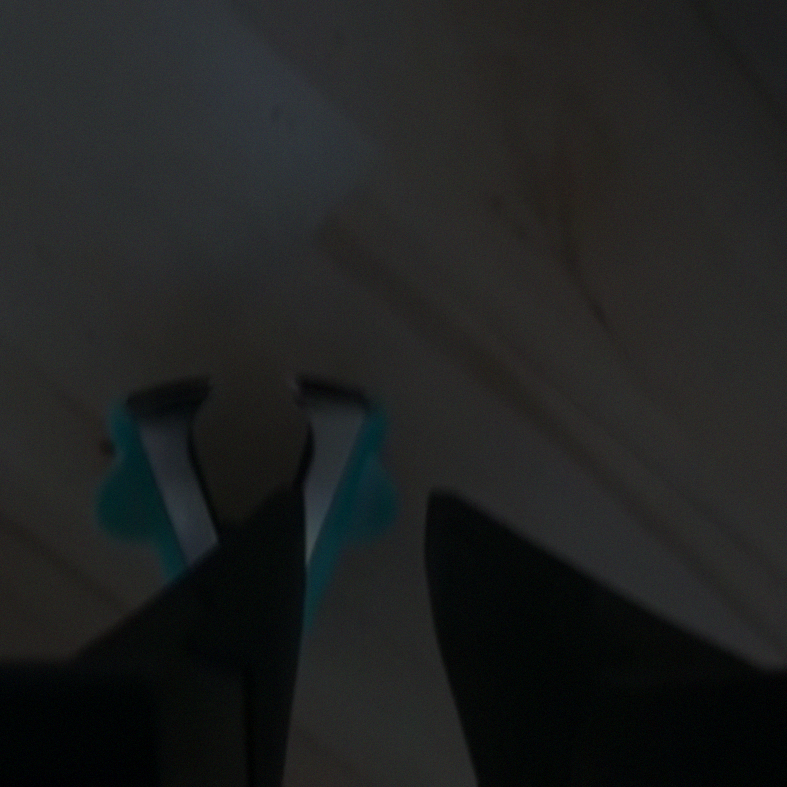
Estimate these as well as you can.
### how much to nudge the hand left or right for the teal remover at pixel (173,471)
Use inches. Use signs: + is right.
-1.2

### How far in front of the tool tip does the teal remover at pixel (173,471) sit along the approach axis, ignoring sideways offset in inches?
0.3

